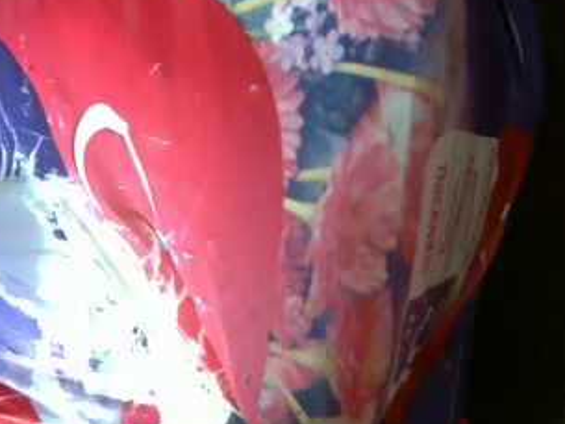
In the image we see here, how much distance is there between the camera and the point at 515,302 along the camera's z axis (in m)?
0.10

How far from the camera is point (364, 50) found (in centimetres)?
6.5

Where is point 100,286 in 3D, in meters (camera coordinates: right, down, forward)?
(-0.031, 0.013, 0.103)

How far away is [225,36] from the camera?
0.07 metres

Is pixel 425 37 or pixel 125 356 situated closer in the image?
pixel 425 37

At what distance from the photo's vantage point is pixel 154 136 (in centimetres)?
7.8

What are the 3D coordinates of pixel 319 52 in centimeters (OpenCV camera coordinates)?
(0.4, -1.7, 6.6)

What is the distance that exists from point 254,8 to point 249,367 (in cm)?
4.1

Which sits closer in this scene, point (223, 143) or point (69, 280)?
point (223, 143)

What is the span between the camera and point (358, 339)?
0.213 ft

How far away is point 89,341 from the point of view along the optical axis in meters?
0.11

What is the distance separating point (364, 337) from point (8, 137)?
65mm

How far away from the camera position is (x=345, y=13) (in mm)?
65

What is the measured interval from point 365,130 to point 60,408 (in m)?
0.09

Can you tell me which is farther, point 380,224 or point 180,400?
point 180,400

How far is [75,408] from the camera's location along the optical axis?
11.7 cm

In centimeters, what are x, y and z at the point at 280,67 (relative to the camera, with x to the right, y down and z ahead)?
(0.0, -1.6, 6.7)

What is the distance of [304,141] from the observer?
0.07m

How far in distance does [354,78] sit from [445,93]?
11 mm

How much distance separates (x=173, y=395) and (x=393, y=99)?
7.0 centimetres
